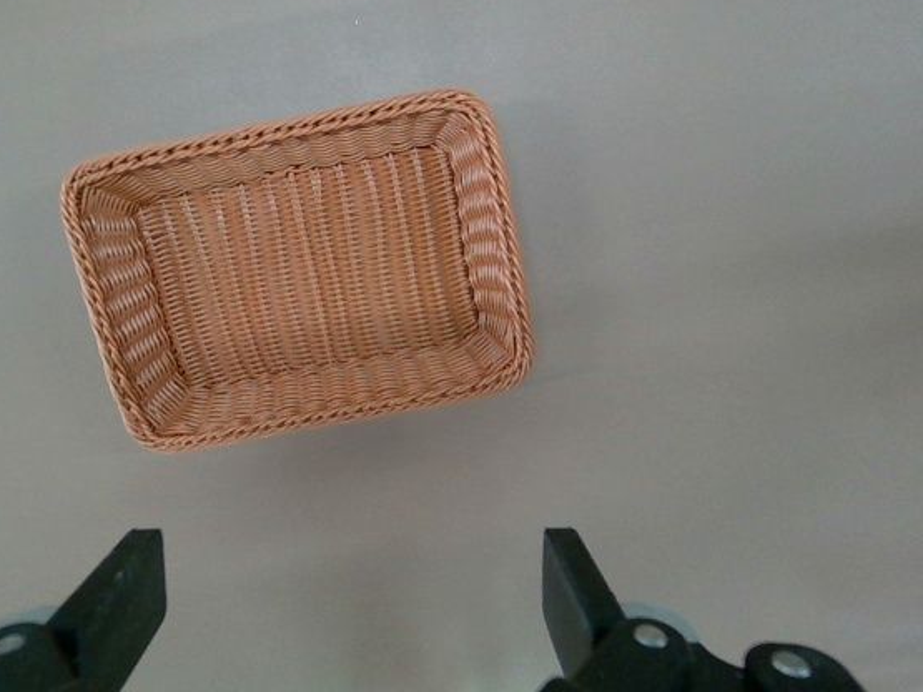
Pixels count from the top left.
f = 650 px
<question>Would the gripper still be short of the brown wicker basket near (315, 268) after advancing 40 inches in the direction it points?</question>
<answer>No</answer>
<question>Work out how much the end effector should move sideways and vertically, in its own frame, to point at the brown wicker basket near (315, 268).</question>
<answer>Move 6.1 centimetres to the left and 5.4 centimetres up.</answer>
